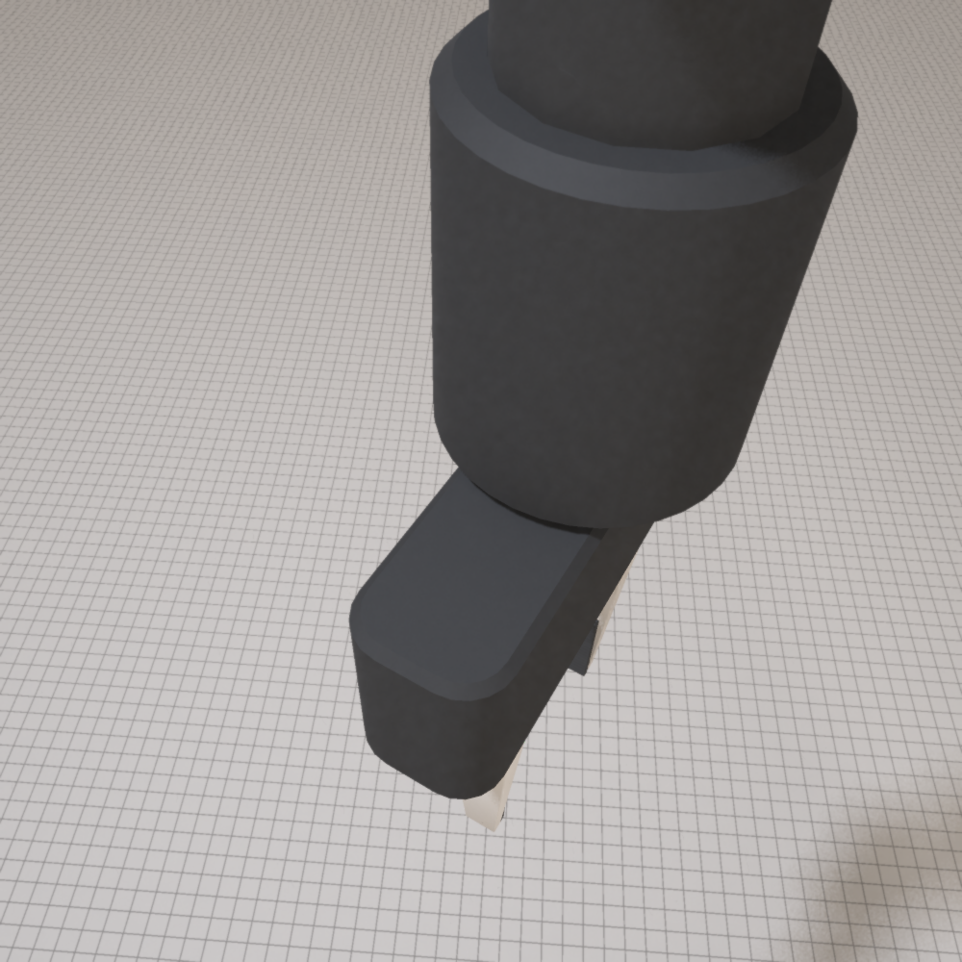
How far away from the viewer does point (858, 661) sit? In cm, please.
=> 141 cm
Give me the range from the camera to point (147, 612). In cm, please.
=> 144 cm
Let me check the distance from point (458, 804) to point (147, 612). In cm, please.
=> 56 cm
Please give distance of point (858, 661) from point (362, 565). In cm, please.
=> 77 cm
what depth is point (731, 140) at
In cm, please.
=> 12 cm
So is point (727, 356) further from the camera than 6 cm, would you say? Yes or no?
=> yes
